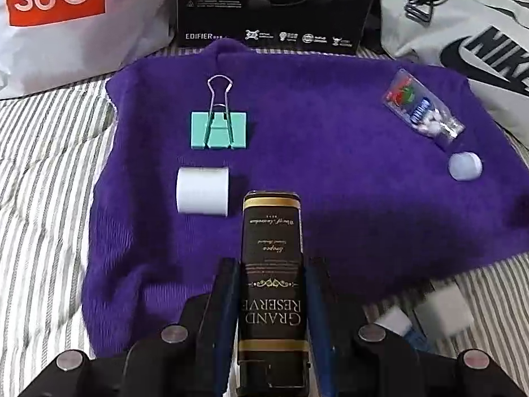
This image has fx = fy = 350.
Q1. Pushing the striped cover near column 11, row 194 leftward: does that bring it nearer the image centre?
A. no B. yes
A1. A

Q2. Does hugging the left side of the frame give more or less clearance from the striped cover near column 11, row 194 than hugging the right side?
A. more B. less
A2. B

